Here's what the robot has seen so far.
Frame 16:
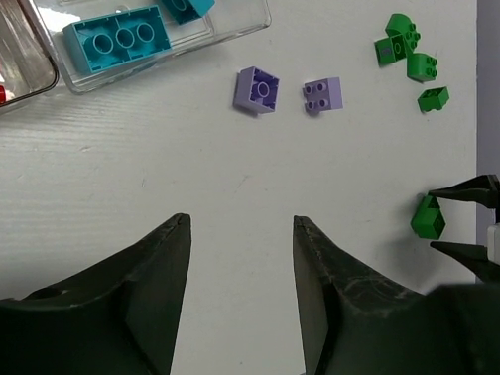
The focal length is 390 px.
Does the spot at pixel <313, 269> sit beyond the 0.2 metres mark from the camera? No.
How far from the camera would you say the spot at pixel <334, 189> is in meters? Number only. 0.444
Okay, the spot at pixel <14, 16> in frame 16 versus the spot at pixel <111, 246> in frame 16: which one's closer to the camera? spot at pixel <14, 16> in frame 16
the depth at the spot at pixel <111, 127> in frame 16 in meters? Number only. 0.281
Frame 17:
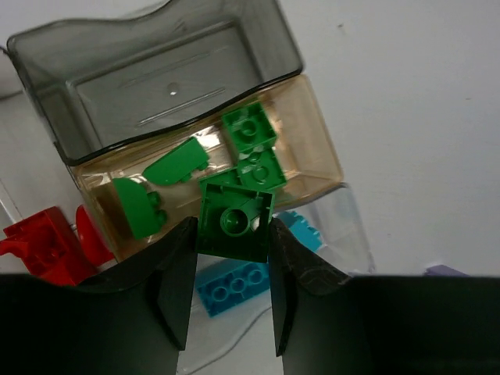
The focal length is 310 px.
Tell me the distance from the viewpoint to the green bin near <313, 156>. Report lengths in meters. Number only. 0.241
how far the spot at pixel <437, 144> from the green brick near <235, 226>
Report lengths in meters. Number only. 0.269
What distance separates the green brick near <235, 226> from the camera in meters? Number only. 0.134
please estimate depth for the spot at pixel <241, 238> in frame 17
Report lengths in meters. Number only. 0.136
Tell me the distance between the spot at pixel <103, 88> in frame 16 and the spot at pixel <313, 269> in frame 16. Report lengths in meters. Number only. 0.234
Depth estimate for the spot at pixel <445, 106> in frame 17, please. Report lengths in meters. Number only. 0.302
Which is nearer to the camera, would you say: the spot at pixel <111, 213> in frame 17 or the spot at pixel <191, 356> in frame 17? spot at pixel <111, 213> in frame 17
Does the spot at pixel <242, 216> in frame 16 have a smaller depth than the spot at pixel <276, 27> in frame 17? No.
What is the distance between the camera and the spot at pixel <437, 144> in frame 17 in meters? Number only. 0.304
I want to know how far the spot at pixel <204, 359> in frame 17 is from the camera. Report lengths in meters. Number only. 0.278
